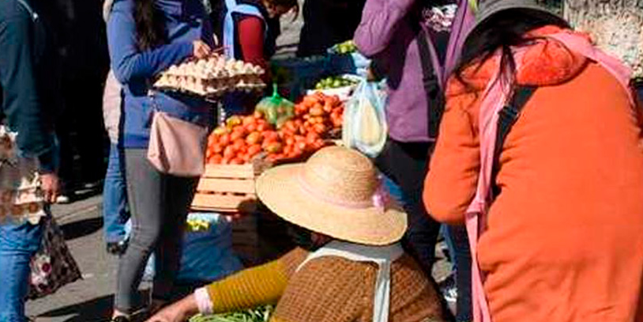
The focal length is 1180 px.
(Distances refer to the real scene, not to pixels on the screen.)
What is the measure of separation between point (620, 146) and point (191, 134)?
2.47 m

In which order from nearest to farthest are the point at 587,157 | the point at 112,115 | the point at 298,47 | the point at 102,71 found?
the point at 587,157
the point at 112,115
the point at 102,71
the point at 298,47

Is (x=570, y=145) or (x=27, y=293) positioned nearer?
(x=570, y=145)

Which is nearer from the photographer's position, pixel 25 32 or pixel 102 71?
pixel 25 32

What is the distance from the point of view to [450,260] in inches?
261

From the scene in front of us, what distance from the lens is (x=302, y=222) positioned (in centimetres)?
329

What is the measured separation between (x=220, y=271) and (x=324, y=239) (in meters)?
3.06

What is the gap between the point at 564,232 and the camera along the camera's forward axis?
3006 mm

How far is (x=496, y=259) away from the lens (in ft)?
10.2

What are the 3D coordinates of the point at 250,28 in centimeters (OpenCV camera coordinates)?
(-41, -77, 683)

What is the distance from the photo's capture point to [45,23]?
505 centimetres

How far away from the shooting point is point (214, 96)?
514 cm

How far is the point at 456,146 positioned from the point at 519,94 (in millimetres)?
247

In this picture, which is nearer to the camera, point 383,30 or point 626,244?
point 626,244

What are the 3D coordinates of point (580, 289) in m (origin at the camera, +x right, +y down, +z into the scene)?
(0.66, 0.33, 3.04)

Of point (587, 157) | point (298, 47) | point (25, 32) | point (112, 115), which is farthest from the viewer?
point (298, 47)

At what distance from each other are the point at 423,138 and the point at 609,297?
1978mm

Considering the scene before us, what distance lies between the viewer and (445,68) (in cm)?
494

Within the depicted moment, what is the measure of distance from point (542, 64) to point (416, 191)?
198 cm

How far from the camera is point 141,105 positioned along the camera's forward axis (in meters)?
5.08

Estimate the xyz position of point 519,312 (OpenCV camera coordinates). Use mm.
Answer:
(515, 393, 3113)

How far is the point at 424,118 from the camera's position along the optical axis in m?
4.94

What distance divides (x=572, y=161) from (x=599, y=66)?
0.93ft
